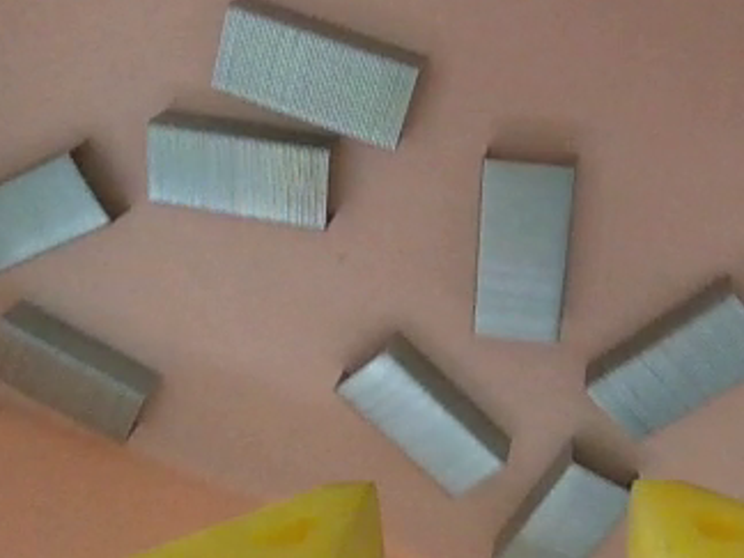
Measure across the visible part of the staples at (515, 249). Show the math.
Actual size: about 1.3 cm
Edges: (479, 247), (569, 253)
Size in pixels = sqrt((569 - 479)^2 + (253 - 247)^2) = 90 px
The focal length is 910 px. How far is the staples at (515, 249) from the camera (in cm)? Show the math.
Depth = focal length * actual size / size in pixels = 910 * 1.3 / 90 = 13.1 cm
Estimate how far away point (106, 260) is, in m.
0.142
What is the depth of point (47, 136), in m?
0.134
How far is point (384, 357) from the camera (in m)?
0.136
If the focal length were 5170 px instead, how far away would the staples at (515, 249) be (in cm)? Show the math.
Depth = focal length * actual size / size in pixels = 5170 * 1.3 / 90 = 74.7 cm
